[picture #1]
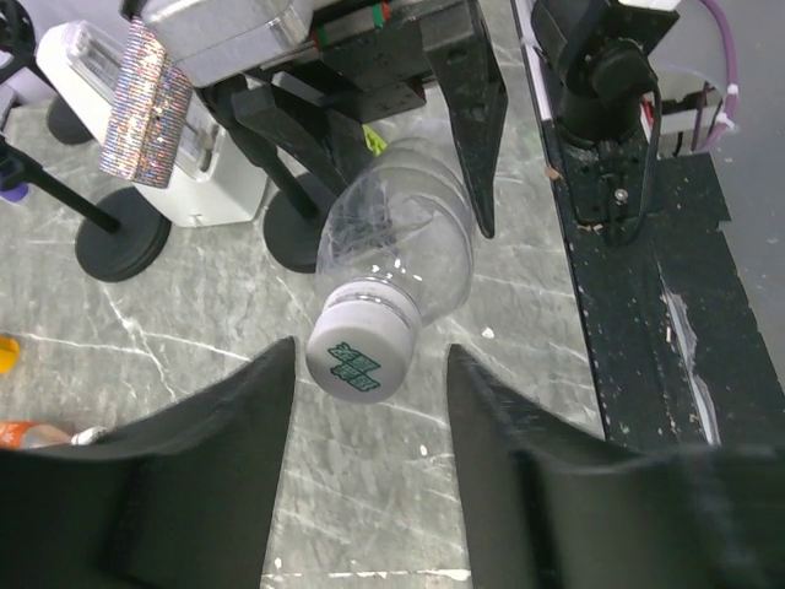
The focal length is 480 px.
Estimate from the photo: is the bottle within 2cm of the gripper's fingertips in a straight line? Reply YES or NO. NO
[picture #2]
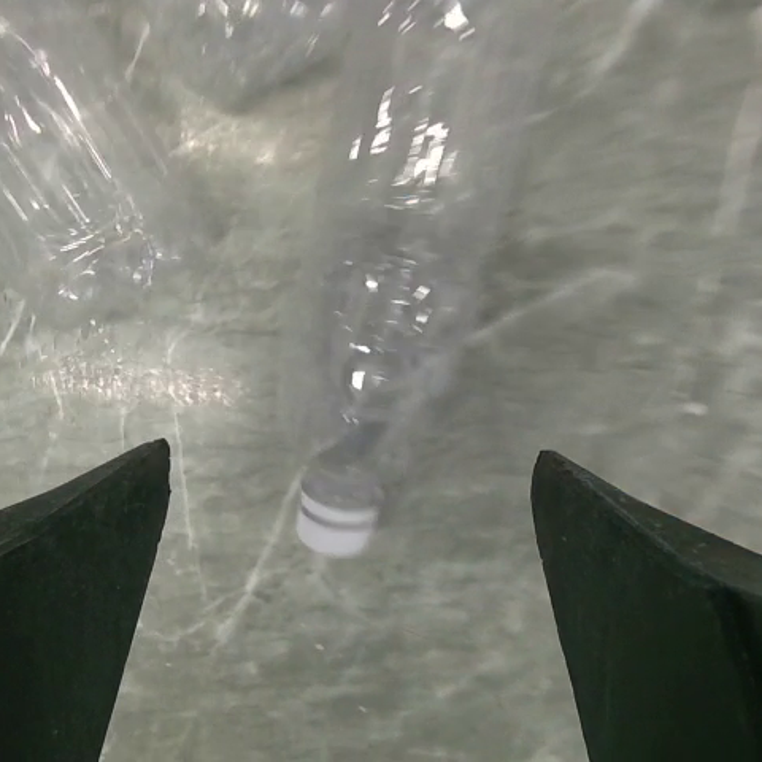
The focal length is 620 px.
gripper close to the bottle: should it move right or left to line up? right
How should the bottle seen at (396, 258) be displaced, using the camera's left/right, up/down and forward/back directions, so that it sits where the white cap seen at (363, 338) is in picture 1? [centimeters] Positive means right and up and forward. [-0.9, -2.3, -2.3]
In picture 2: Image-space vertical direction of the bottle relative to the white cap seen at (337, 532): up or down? up
